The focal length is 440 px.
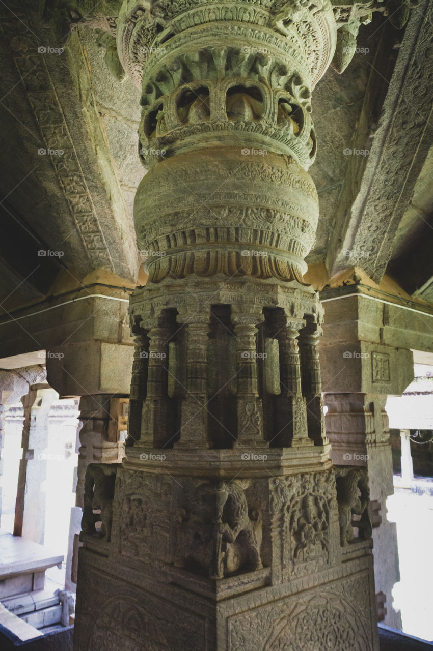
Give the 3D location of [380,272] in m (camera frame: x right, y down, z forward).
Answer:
(1.71, -0.55, 4.58)

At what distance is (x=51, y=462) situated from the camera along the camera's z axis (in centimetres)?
1528

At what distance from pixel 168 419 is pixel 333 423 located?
2573mm

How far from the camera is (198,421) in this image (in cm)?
210

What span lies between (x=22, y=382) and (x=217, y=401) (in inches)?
250

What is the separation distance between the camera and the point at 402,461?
50.0 ft

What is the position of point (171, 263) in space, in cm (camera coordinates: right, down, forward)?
(-24, -34, 241)

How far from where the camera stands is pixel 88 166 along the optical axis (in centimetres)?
407

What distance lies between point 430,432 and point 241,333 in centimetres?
1585

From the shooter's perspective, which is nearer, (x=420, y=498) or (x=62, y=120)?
(x=62, y=120)

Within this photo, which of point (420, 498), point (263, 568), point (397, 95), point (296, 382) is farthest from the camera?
point (420, 498)

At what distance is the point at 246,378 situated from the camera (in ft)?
7.07

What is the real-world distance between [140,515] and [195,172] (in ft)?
5.79

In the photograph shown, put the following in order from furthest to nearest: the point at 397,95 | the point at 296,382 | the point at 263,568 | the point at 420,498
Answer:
the point at 420,498, the point at 397,95, the point at 296,382, the point at 263,568

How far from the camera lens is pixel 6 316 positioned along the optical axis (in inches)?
227

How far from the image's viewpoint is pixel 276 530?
76.9 inches

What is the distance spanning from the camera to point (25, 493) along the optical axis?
8539mm

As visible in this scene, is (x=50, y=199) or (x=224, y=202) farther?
(x=50, y=199)

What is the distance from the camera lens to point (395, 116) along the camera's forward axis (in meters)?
3.81

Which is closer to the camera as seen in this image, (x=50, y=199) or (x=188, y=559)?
(x=188, y=559)

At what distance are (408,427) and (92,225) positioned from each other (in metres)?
10.5

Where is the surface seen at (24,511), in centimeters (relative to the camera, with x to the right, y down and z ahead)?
(-372, 362, 855)

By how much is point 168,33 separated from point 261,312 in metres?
1.78
